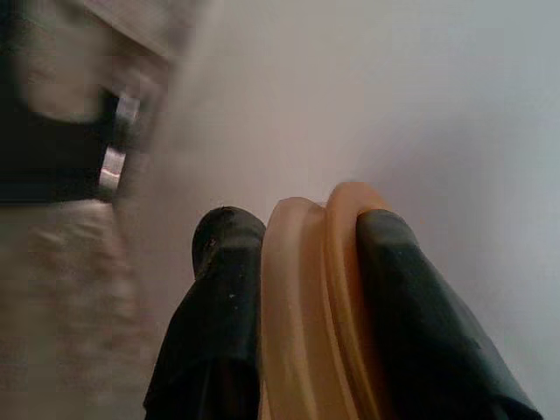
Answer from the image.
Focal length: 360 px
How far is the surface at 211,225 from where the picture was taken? 9.0 centimetres.
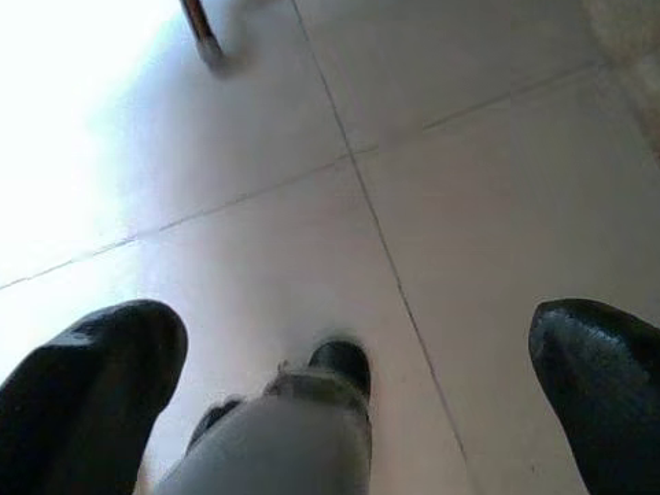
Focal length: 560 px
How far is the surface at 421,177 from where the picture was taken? 64.7 centimetres.
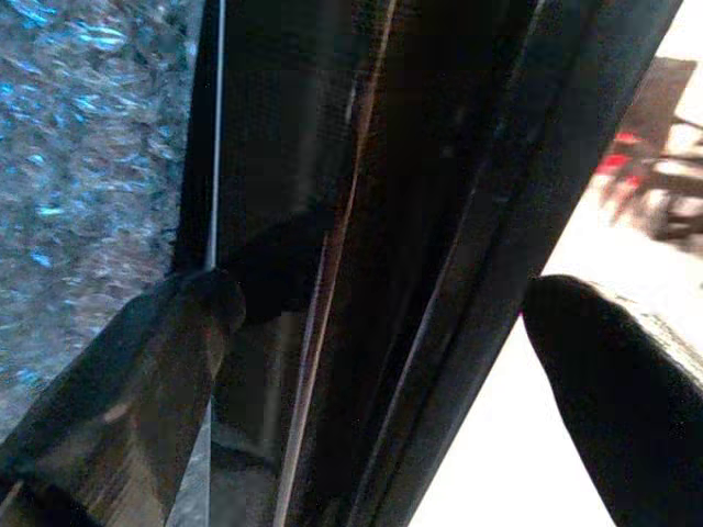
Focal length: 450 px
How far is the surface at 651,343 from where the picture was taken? 6.6 centimetres.
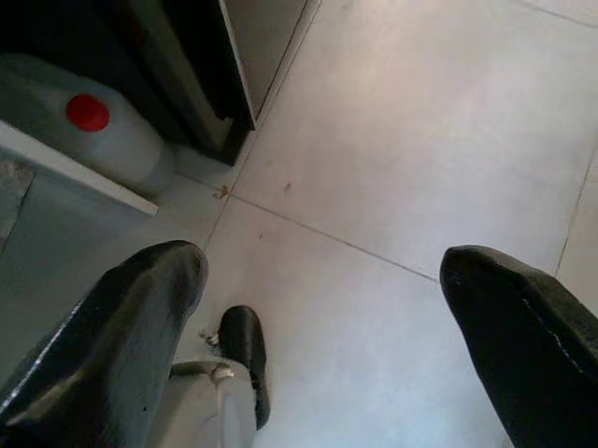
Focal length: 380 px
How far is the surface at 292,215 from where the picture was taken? 69.5 centimetres.
